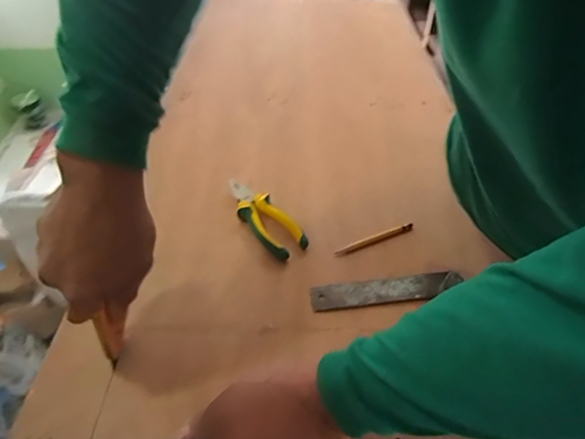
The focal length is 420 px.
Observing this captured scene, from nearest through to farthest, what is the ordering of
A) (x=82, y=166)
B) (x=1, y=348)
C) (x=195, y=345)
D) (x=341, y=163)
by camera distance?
(x=82, y=166) < (x=195, y=345) < (x=341, y=163) < (x=1, y=348)

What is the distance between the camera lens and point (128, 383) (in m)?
0.421

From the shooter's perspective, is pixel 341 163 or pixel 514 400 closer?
pixel 514 400

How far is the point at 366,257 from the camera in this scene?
543mm

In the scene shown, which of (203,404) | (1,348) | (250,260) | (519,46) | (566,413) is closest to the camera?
(566,413)

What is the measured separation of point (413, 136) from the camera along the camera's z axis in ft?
2.527

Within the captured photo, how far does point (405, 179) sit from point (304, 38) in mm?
547

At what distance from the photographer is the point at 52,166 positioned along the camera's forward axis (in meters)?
2.058

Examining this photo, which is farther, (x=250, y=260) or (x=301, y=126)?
(x=301, y=126)

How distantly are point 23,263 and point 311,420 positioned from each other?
1.931 metres

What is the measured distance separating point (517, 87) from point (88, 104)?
0.281 meters

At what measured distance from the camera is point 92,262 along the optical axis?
1.094ft

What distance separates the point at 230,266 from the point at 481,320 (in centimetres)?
35.4

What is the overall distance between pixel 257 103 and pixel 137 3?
498 millimetres

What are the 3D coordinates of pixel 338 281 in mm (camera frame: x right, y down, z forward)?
(56, 75, 513)

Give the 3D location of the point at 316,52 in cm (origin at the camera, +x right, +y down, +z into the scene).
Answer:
(5.8, -39.9, 101.0)

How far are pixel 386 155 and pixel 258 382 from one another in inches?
18.82

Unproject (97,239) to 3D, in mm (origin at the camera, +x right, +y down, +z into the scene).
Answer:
(-149, 15, 329)

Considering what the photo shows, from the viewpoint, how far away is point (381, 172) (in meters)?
0.688

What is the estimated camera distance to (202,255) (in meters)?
0.549

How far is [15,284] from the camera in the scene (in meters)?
1.844

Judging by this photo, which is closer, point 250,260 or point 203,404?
point 203,404

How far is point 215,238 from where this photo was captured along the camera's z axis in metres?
0.569
